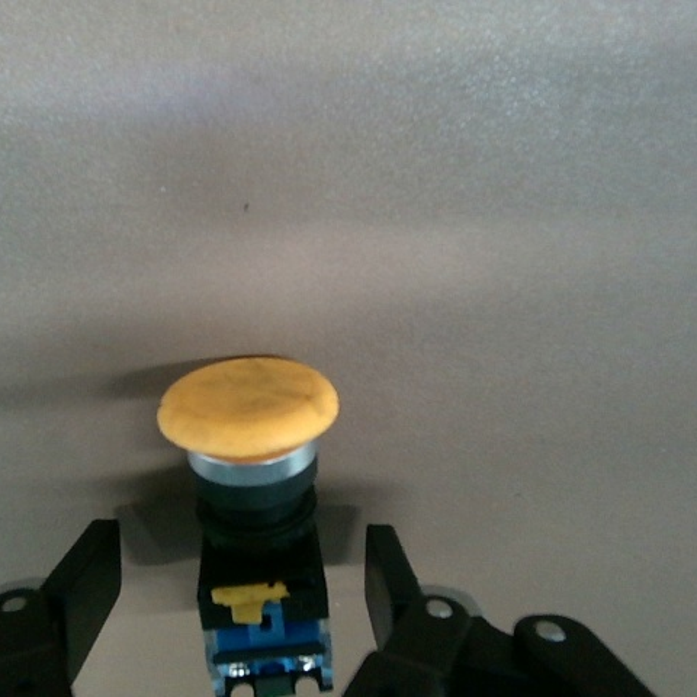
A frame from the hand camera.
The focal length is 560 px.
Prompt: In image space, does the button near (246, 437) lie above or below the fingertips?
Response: above

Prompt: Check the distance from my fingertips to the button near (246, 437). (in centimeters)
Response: 7.4 cm

